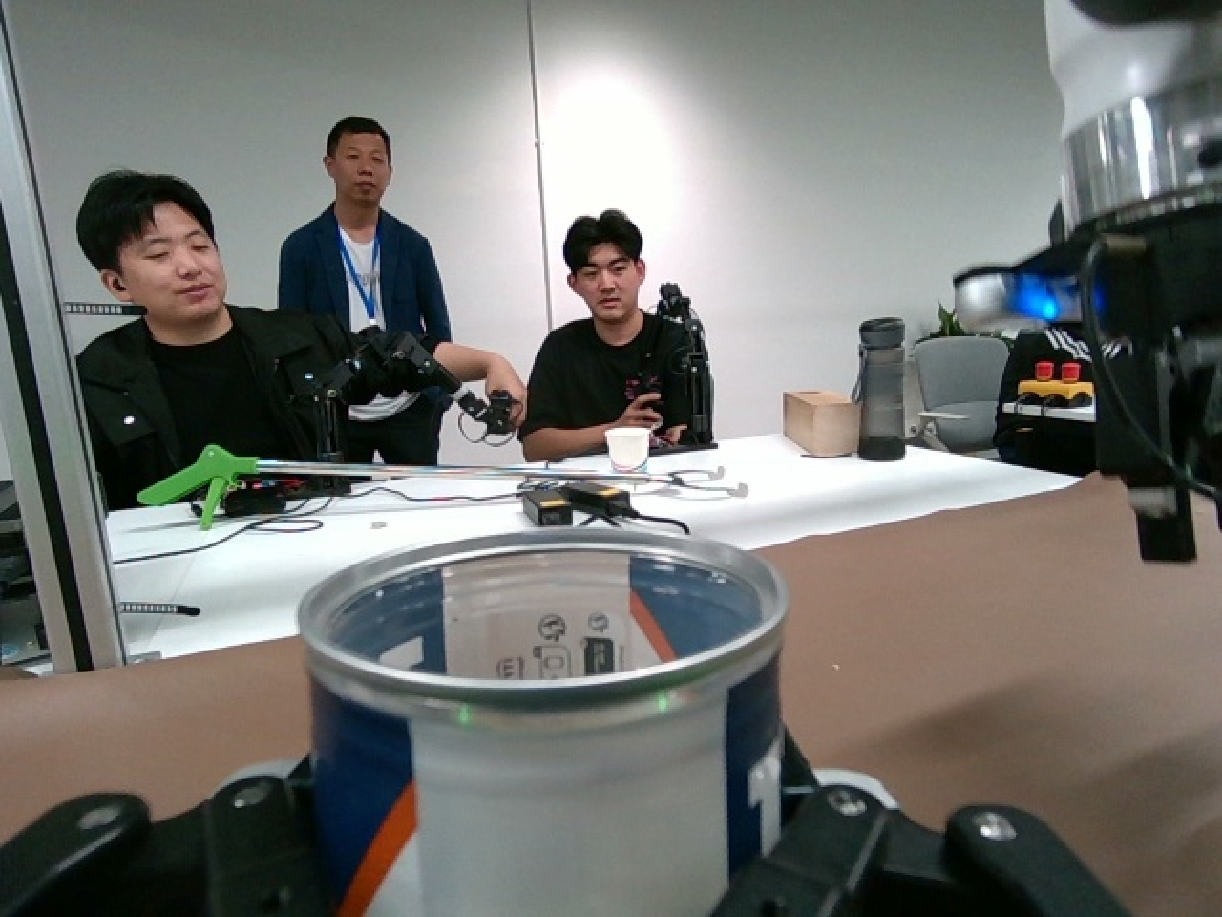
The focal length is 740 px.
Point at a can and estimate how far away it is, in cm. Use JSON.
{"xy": [548, 726], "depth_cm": 8.8}
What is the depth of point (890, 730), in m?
0.45
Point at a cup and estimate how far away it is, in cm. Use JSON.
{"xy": [625, 440], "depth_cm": 121.0}
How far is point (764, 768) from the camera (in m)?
0.11
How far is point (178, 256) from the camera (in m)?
1.25
